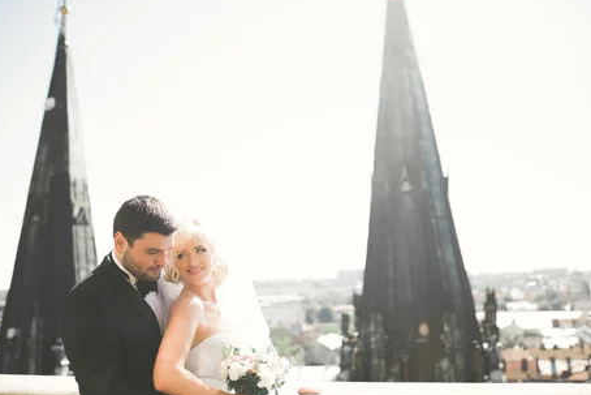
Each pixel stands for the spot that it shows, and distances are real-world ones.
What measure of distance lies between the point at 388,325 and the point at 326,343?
524 cm

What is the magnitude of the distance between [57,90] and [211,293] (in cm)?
2701

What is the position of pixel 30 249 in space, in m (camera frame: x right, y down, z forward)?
(-11.73, 2.31, 24.22)

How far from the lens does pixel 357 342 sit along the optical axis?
70.2ft

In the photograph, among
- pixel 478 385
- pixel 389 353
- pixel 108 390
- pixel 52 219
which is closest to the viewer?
pixel 108 390

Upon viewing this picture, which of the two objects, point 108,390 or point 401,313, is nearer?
point 108,390

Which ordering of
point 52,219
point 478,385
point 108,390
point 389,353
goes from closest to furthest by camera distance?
1. point 108,390
2. point 478,385
3. point 389,353
4. point 52,219

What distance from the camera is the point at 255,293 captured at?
2.69 meters

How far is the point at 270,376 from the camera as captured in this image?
6.83 feet

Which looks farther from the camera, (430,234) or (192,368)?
(430,234)

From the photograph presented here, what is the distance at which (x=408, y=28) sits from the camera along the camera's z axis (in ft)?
82.7

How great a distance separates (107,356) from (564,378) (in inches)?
876

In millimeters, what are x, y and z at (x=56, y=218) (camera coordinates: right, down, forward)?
(-10894, 952, 24947)

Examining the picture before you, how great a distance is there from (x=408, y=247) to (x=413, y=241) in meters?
0.32

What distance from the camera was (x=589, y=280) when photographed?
22960 mm

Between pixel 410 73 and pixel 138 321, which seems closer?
pixel 138 321

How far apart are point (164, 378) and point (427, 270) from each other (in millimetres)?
21131

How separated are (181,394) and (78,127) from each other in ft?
88.6

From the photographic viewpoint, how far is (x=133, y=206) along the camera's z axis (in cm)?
212

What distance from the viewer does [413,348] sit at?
21029mm

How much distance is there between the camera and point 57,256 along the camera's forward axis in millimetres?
24306

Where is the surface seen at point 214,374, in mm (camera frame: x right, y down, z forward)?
(-329, 715, 2200)

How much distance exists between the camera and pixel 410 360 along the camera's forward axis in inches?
826
